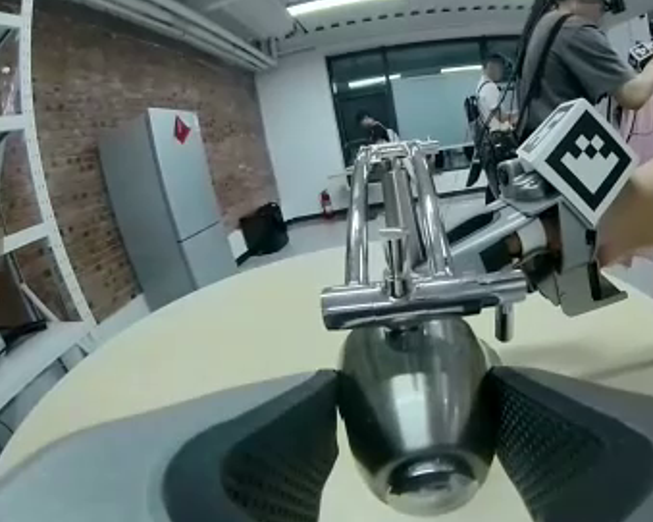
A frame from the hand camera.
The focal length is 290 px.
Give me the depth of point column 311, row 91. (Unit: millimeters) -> 3964 mm
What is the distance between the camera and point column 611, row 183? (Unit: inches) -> 5.0 in
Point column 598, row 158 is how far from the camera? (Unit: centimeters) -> 12.7 cm
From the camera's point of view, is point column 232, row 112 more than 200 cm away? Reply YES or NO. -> YES
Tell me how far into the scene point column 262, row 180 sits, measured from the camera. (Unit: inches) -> 161.9 in
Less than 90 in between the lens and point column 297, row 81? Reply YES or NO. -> NO
